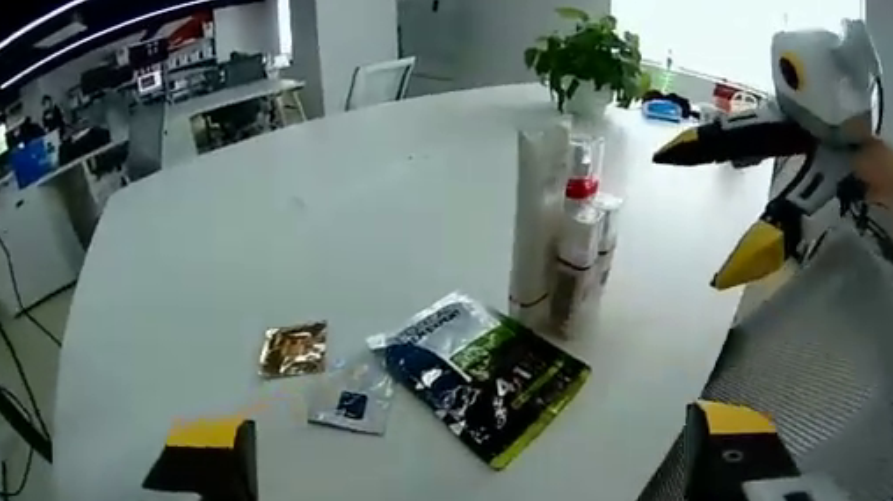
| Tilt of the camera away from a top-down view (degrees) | 56 |
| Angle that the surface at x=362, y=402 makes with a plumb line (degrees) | 87 |
